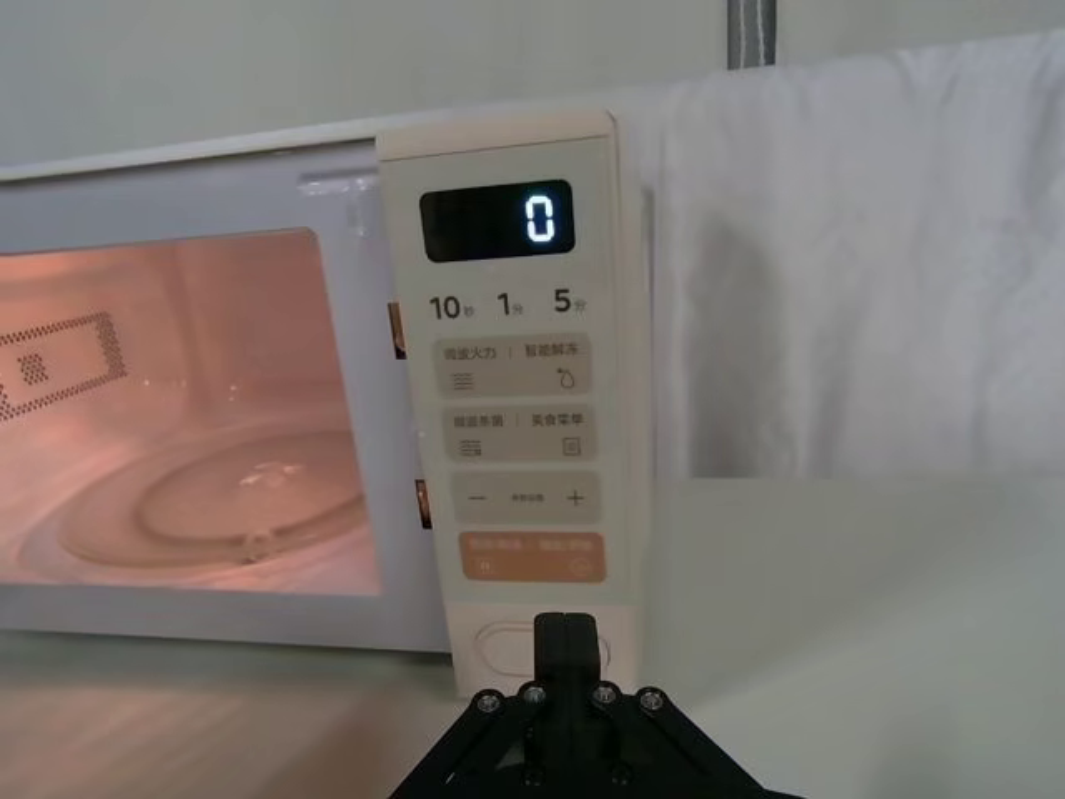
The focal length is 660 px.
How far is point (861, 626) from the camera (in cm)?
33.7
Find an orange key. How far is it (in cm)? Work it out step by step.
Location: (534, 555)
Opposite edges: (461, 557), (604, 557)
Apparent size = 604 - 461 = 143 px
True size ≈ 5.8 cm
Depth = focal length * true size / apparent size = 660 * 5.8 / 143 = 26.8 cm
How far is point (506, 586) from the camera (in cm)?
26.7
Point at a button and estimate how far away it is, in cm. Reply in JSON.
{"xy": [510, 646], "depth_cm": 27.7}
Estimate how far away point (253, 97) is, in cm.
68.9
